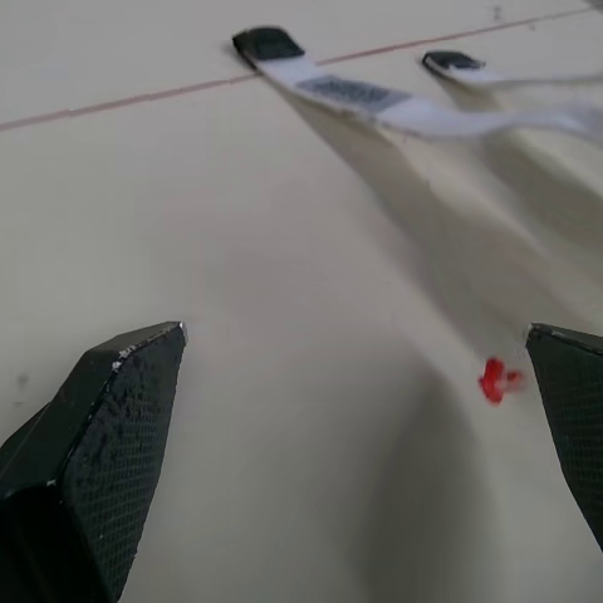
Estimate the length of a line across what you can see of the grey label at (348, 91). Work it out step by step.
Real span ≈ 3.5 cm
Edges: (305, 80), (393, 104)
Apparent span = √((393 - 305)² + (104 - 80)²) = 91 px
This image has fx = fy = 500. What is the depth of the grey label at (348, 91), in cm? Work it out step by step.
Distance from the camera = focal length · real span / apparent span = 500 · 3.5 / 91 = 19.2 cm
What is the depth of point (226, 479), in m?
0.090
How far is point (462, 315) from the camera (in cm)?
13.1
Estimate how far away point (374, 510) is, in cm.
9.3
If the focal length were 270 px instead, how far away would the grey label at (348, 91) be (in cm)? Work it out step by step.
Distance from the camera = focal length · real span / apparent span = 270 · 3.5 / 91 = 10.4 cm
